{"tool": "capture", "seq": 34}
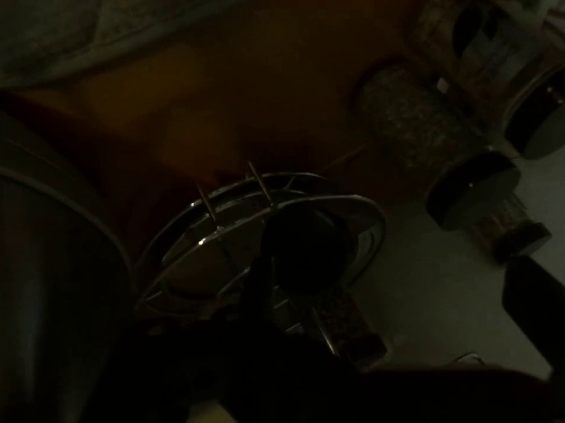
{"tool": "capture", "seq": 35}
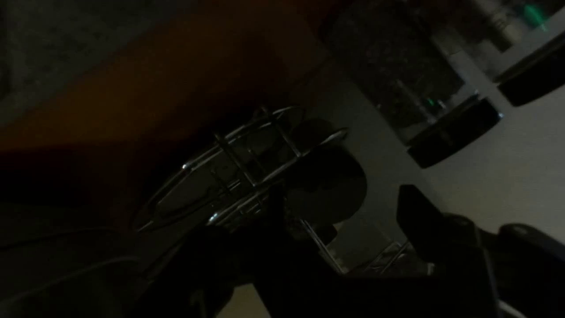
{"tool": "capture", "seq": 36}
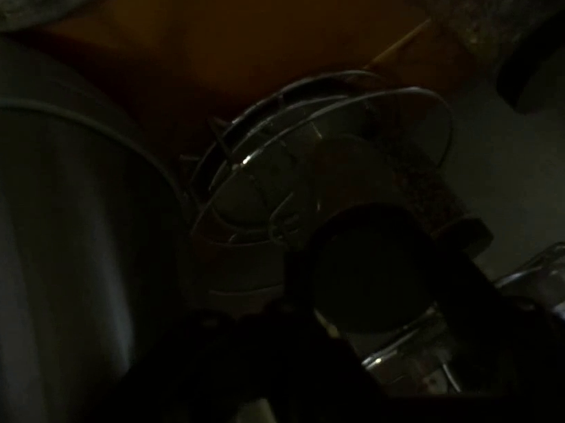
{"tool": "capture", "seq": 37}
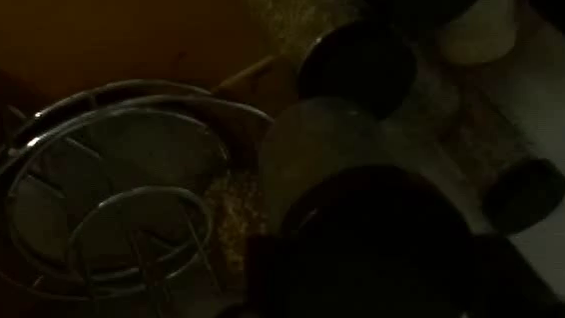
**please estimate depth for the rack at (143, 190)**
0.375 m

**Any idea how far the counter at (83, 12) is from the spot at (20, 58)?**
0.034 m

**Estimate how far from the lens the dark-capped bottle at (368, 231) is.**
0.164 m

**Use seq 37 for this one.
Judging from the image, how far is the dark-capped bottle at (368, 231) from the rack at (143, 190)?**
0.229 m

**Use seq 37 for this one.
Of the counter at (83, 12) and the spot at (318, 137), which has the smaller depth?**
The spot at (318, 137)

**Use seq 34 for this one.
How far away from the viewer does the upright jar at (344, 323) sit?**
0.293 m

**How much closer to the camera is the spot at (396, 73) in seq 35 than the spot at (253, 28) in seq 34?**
0.031 m

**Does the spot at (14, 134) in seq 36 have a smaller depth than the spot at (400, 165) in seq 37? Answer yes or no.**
Yes

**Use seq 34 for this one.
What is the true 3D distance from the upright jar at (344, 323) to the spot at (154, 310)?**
0.129 m

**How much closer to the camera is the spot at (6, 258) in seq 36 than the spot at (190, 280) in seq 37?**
0.281 m

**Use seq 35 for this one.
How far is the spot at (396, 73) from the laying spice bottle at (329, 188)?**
0.066 m

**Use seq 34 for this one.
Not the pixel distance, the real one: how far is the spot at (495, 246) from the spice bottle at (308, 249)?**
0.186 m

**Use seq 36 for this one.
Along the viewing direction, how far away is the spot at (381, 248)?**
0.165 m

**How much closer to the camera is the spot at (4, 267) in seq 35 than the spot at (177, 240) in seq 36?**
0.117 m

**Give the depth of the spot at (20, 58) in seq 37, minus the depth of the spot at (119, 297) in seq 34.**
0.130 m

